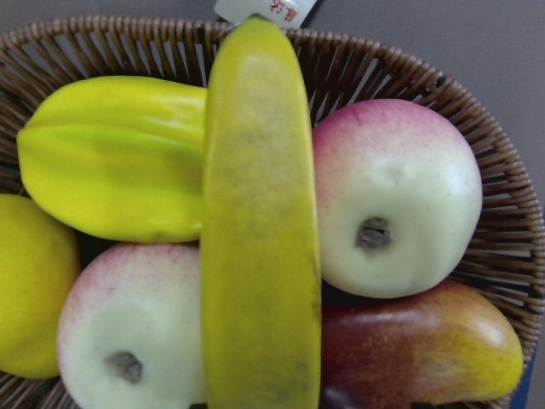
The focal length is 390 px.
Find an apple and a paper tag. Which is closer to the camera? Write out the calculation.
Apple: at (400, 187), depth ≈ 13.7 cm
Paper tag: at (286, 13), depth ≈ 19.9 cm
Depths: 13.7 < 19.9
Closer: apple
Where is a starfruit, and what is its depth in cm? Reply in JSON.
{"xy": [111, 146], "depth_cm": 14.7}
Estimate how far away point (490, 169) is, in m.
0.183
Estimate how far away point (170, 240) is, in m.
0.163
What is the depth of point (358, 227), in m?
0.142
